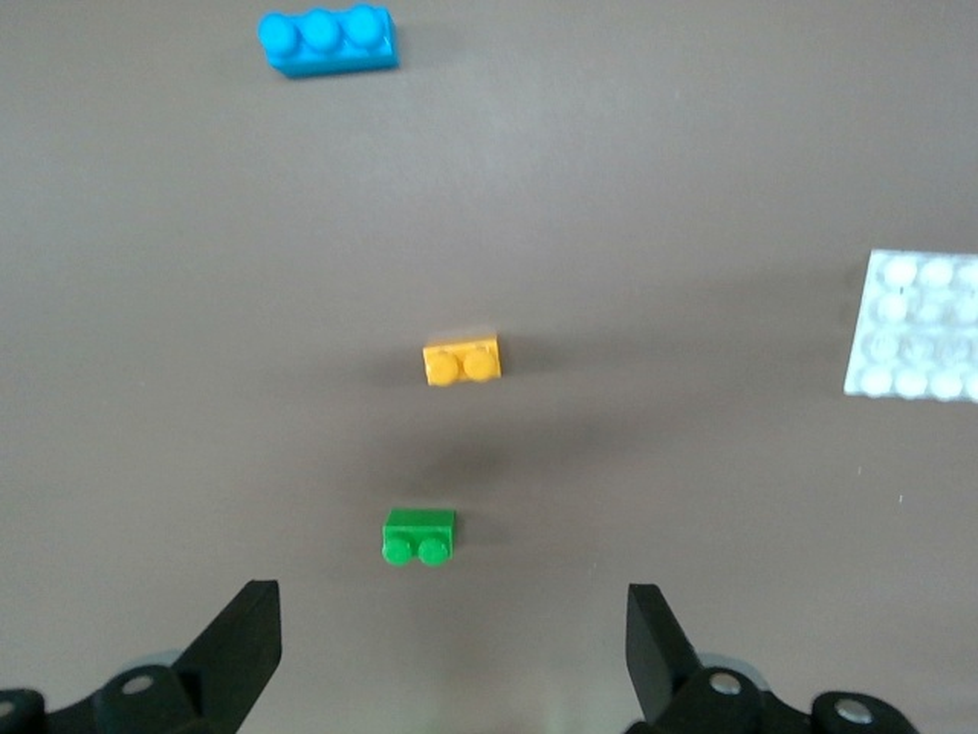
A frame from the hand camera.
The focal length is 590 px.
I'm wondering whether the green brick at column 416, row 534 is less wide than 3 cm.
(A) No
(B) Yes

A

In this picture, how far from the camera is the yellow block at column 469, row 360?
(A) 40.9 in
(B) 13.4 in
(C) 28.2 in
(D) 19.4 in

D

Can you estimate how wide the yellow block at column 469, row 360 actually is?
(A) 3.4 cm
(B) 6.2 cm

A

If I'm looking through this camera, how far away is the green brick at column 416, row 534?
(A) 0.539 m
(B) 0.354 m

A

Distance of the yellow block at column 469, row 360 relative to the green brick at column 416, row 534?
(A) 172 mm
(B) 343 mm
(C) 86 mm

A

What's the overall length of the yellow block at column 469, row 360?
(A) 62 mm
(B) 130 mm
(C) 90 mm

A

